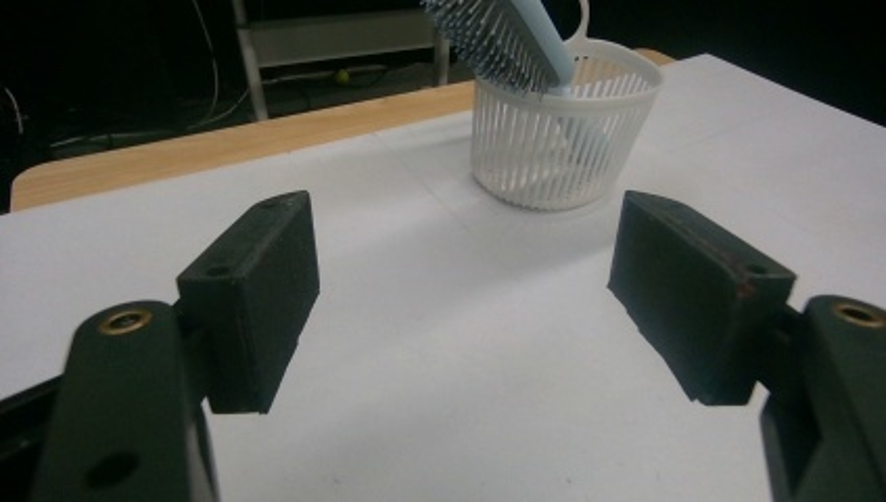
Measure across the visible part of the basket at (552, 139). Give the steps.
True size ≈ 15.6 cm
Edges: (497, 195), (613, 44)
Apparent size = √((613 − 497)² + (195 − 44)²) = 190 px
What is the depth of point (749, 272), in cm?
7.4
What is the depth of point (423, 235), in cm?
32.2
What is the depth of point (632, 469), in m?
0.212
